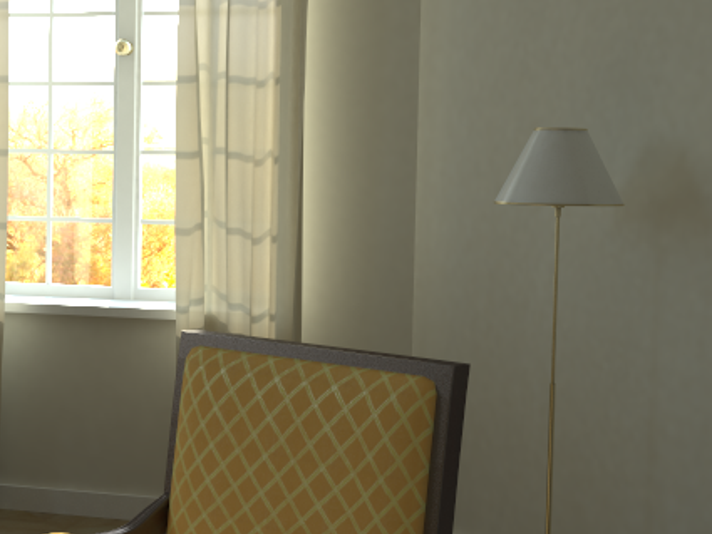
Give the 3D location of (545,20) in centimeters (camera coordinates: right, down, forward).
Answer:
(63, -82, 508)

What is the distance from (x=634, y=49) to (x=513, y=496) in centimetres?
158

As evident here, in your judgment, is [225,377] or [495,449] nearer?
[225,377]

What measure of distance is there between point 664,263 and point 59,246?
2.70m

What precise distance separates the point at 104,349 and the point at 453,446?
355 centimetres

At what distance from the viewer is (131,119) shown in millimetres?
6129

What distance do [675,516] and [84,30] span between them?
10.3 ft

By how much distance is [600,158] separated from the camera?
455 cm

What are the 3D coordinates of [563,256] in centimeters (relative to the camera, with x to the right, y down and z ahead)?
(68, -3, 503)

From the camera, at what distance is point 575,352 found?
4993 mm

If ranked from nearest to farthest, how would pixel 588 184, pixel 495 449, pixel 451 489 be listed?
pixel 451 489 < pixel 588 184 < pixel 495 449

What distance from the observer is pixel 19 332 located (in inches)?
235

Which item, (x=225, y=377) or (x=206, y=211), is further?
(x=206, y=211)

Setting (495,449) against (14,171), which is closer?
(495,449)

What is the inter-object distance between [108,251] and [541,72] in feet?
6.84

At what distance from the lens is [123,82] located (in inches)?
241

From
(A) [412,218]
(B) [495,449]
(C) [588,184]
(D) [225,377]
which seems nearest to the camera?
(D) [225,377]

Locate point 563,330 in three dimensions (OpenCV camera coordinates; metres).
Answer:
(0.68, 0.21, 5.04)

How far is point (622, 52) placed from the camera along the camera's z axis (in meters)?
4.80

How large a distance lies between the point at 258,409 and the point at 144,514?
1.15 ft

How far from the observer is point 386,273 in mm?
5698

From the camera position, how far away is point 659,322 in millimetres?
4698

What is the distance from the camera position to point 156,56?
6128 mm
